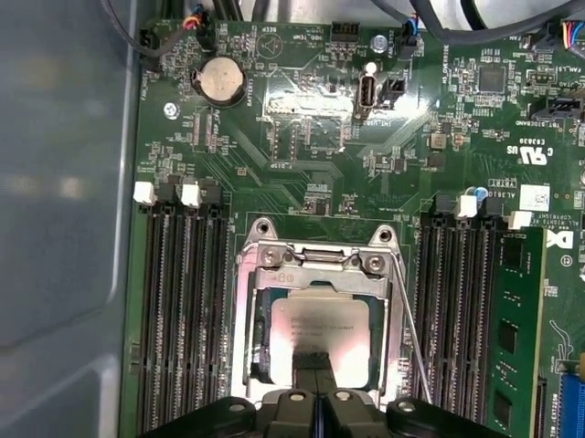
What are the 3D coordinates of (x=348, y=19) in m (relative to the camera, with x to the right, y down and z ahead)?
(0.029, -0.101, 0.179)

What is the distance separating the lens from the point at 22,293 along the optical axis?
0.110m

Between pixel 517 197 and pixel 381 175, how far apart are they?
0.062 m

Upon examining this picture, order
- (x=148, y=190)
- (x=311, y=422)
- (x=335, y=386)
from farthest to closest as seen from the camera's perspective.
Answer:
(x=148, y=190) > (x=335, y=386) > (x=311, y=422)

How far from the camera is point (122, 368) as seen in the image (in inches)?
6.71

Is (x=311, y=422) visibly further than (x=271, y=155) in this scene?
No

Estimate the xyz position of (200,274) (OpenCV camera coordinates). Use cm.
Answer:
(-4.1, 2.4, 16.6)

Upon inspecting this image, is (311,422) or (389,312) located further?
(389,312)

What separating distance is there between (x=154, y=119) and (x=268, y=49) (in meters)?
0.062

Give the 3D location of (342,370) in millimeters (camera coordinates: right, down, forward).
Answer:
(22, 63, 155)

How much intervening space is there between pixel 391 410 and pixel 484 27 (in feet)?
0.551

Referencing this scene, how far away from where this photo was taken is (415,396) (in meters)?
0.163

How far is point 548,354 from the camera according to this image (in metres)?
0.162

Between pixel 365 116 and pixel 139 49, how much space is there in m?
0.102

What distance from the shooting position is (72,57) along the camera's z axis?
0.415 feet

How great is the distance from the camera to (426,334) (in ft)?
0.531

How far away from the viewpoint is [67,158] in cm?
12.7

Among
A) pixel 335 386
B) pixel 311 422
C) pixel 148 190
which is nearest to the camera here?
pixel 311 422

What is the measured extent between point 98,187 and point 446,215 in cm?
14.6

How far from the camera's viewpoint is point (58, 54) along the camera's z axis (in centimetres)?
12.0

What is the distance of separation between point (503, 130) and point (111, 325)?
0.197 m

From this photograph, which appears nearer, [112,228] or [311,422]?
[311,422]

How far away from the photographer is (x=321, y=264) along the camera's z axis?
0.160 m
